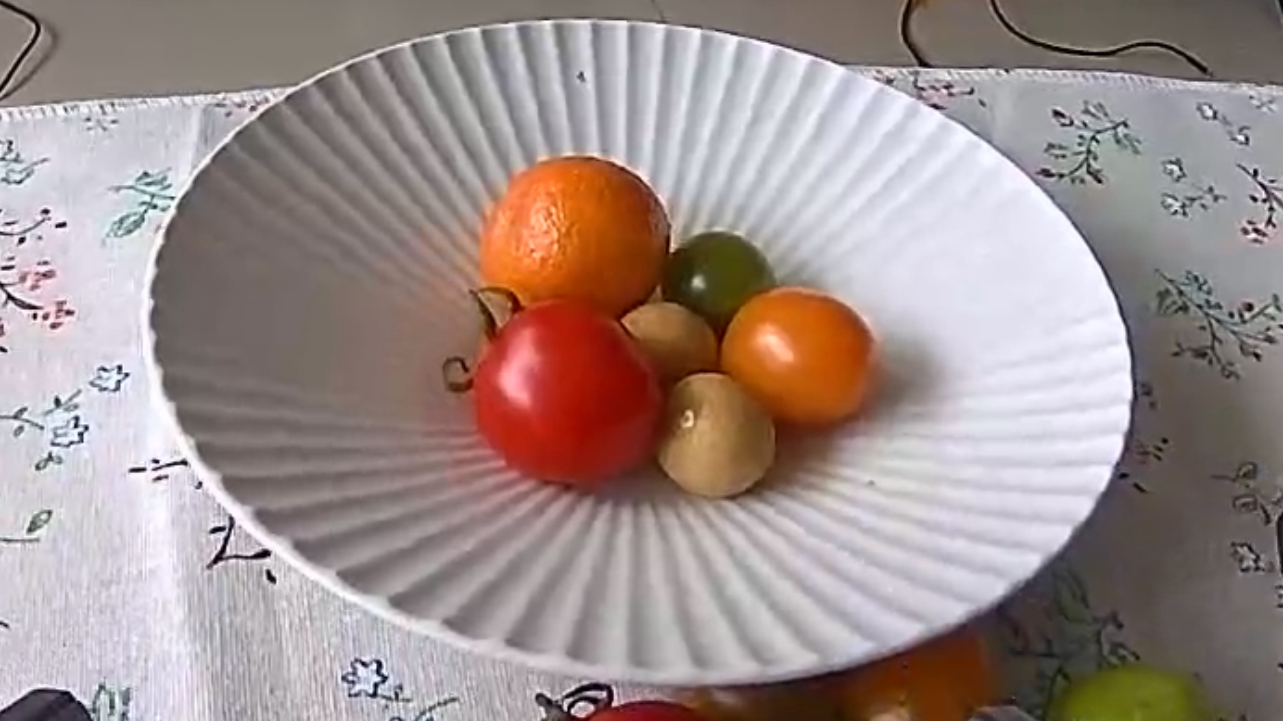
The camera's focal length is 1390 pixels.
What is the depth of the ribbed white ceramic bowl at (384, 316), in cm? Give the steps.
Real size ≈ 19.6 cm
Edge pixels: (151, 277), (1125, 431)
Size in the image = √((1125 − 151)² + (431 − 277)²) = 986 px
Depth = focal length × real size / size in the image = 1390 × 19.6 / 986 = 27.6 cm
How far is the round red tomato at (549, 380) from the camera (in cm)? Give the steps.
Real size ≈ 3.8 cm
Edge pixels: (500, 327), (631, 471)
Size in the image = √((631 − 500)² + (471 − 327)²) = 195 px
Depth = focal length × real size / size in the image = 1390 × 3.8 / 195 = 27.1 cm
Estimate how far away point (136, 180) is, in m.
0.359
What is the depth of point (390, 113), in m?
0.329
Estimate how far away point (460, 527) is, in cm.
25.0
